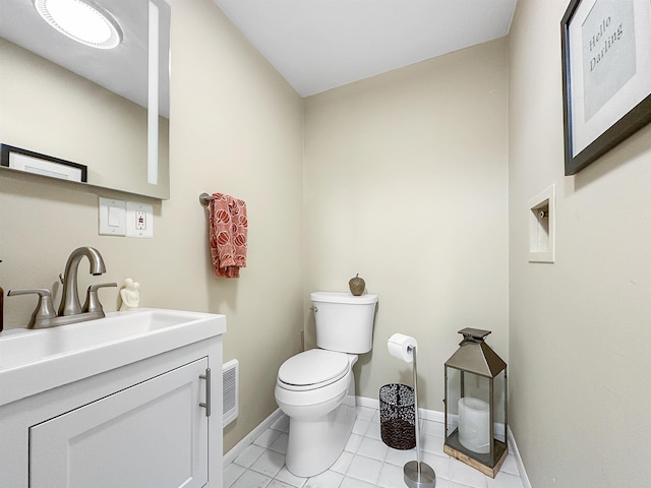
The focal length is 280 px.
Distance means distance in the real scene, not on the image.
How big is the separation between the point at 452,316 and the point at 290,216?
1.26 metres

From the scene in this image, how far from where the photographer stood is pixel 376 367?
1.91 meters

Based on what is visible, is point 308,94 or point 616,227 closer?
point 616,227

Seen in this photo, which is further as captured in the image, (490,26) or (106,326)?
(490,26)

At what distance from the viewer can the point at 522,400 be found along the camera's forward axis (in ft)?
4.27

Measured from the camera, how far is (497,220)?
1.66 m

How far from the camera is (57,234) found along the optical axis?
847 millimetres

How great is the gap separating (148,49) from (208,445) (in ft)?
4.72

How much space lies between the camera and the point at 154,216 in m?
1.11

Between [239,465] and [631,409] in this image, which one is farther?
[239,465]

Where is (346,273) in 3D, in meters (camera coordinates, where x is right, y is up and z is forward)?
(0.15, -0.22, 2.02)

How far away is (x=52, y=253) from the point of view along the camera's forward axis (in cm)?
84

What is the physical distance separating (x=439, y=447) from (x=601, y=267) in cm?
136

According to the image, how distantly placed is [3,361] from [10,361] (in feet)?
0.04

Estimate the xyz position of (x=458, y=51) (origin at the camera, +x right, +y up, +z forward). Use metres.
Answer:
(0.83, 1.20, 1.75)

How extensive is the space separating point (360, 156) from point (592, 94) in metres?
1.41

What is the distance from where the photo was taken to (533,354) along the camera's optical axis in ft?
3.79

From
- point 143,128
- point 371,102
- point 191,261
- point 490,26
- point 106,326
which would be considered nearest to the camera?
point 106,326

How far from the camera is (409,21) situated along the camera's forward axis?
5.02 ft

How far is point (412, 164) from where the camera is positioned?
1.87 meters

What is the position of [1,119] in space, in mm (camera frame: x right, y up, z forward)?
(-849, 326, 734)

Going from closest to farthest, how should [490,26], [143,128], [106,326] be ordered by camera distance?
[106,326] < [143,128] < [490,26]

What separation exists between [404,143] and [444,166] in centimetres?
31
